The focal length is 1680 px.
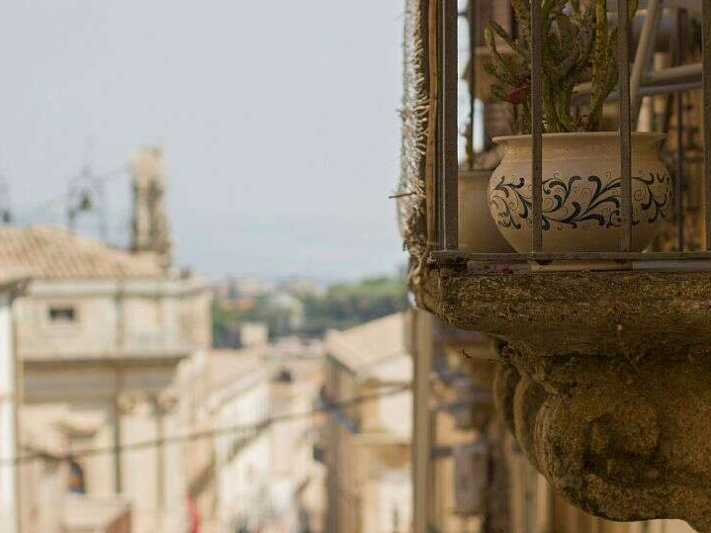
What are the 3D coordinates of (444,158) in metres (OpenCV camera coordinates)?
(0.17, -0.21, 3.22)

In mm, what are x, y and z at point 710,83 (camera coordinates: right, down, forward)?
(654, -337, 3084)

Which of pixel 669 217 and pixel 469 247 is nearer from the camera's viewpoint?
pixel 669 217

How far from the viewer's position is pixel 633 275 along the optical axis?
9.74 feet

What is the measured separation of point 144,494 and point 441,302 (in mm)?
45039

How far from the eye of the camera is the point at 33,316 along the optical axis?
154 feet

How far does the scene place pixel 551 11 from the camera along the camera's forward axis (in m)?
3.31

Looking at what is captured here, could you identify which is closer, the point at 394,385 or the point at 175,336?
the point at 394,385

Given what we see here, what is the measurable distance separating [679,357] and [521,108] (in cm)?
93

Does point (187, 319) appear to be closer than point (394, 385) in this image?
No

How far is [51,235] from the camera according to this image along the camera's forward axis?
48.7m

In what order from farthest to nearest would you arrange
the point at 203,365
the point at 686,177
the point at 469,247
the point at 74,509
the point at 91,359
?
the point at 203,365 > the point at 91,359 > the point at 74,509 > the point at 686,177 > the point at 469,247

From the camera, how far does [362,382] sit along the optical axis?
152 ft

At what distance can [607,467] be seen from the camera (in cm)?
319

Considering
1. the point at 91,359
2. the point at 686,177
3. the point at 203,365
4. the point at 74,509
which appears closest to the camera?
the point at 686,177

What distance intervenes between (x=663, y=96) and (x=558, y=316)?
3.44 meters

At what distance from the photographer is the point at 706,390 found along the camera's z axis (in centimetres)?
322

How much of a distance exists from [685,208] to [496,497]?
1448 cm

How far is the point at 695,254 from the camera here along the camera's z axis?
3.00m

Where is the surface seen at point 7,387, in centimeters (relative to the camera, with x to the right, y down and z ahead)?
(-485, 168, 2367)

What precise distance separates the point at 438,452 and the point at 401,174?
1724 centimetres

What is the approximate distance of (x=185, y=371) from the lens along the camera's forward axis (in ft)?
168

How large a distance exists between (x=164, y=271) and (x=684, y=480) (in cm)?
4762
